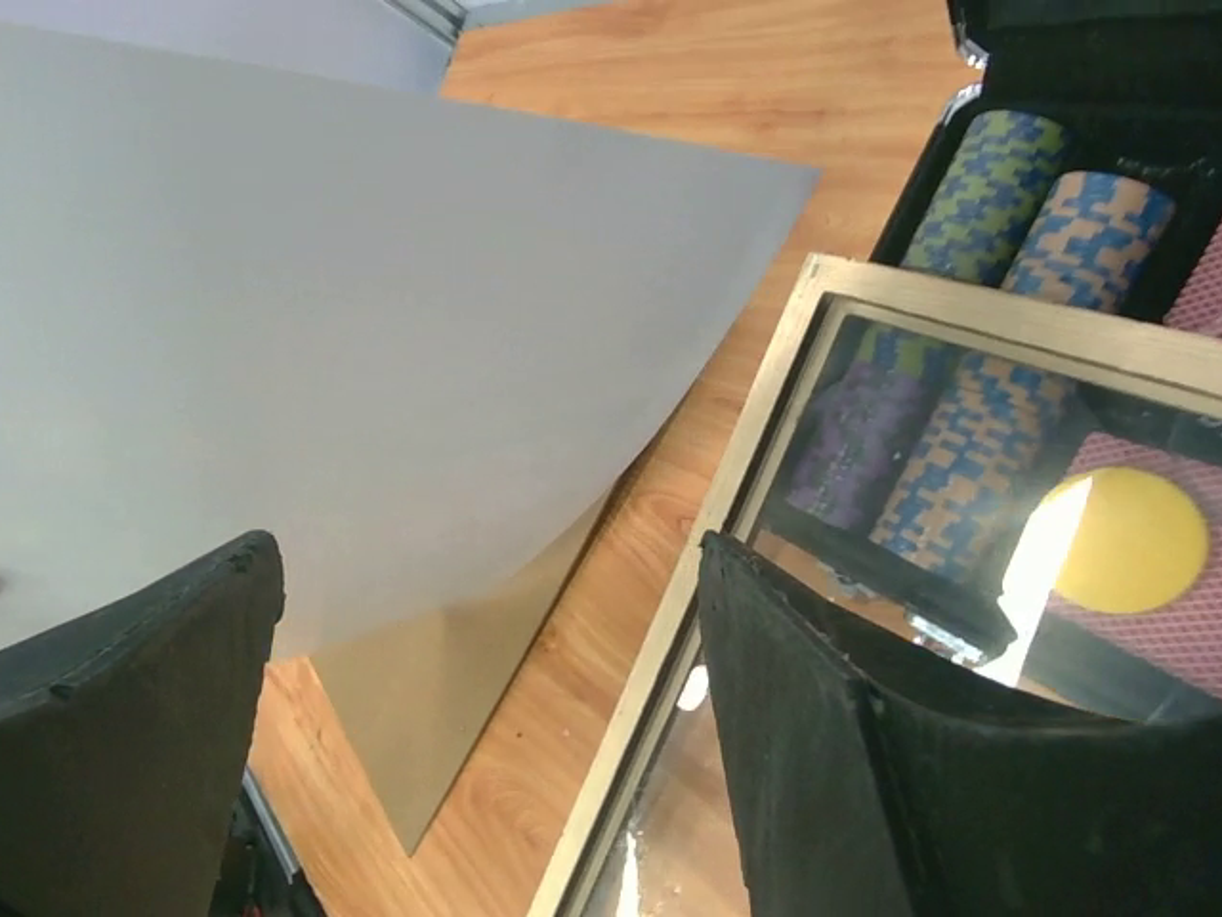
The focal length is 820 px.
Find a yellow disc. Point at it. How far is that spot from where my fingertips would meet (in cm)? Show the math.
Where the fingertips would meet: pixel (480, 553), depth ≈ 14.9 cm
Yellow disc: pixel (1137, 558), depth ≈ 26.5 cm
Ahead = object depth − fingertip depth = 26.5 − 14.9 = 11.6 cm
Right of the fingertips ≈ 21.0 cm
Down from the fingertips ≈ 1.6 cm
Total distance = √(ahead² + right² + down²) = √(11.6² + 21.0² + 1.6²) = 24.0 cm
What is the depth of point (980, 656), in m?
0.29
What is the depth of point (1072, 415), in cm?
28.9
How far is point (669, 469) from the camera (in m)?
0.46
